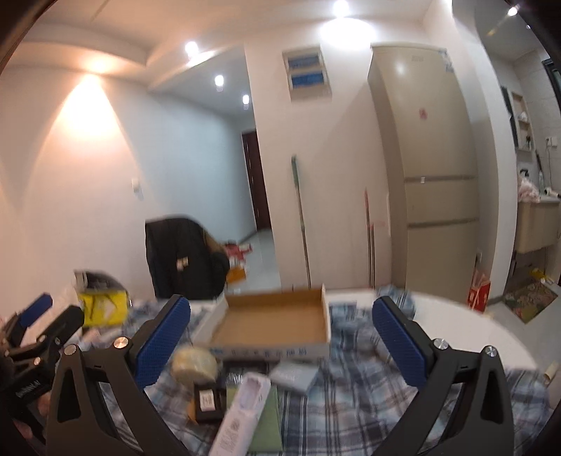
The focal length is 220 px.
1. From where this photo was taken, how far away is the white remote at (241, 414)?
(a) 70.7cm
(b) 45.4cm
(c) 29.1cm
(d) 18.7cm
d
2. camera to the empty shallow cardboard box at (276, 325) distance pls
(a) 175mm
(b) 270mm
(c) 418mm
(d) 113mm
c
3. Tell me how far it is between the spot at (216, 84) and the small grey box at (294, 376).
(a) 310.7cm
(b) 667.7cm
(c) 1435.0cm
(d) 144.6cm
a
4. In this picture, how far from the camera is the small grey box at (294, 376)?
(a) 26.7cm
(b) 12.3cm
a
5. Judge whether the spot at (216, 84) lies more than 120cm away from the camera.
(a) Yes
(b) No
a
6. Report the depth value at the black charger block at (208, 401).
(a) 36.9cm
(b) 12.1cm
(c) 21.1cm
c
